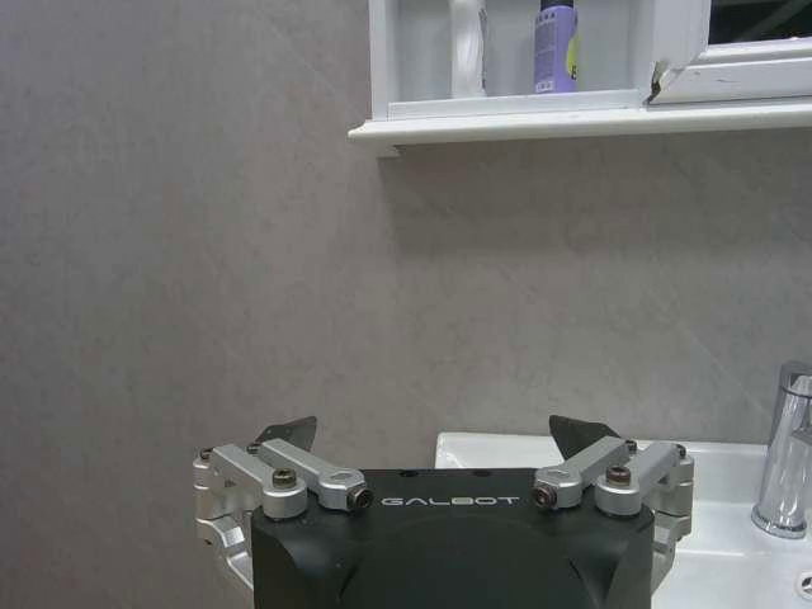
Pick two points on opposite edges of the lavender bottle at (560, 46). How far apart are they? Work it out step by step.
Actual size ≈ 4.3 cm
Opposite edges: (536, 46), (577, 46)
Size in pixels = 577 - 536 = 41 px
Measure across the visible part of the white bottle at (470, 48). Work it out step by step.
Actual size ≈ 3.5 cm
Opposite edges: (452, 49), (485, 48)
Size in pixels = √((485 - 452)² + (49 - 48)²) = 33 px
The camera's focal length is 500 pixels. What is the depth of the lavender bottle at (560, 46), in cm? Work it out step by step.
Depth = focal length × actual size / size in pixels = 500 × 4.3 / 41 = 52.4 cm
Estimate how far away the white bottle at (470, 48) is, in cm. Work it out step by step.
Depth = focal length × actual size / size in pixels = 500 × 3.5 / 33 = 53.0 cm
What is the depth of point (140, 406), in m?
0.76
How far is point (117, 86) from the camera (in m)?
0.68
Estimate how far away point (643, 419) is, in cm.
63.7
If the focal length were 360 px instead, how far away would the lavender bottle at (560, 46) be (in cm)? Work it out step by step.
Depth = focal length × actual size / size in pixels = 360 × 4.3 / 41 = 37.8 cm
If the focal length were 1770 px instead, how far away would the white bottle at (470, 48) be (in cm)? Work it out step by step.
Depth = focal length × actual size / size in pixels = 1770 × 3.5 / 33 = 187.7 cm
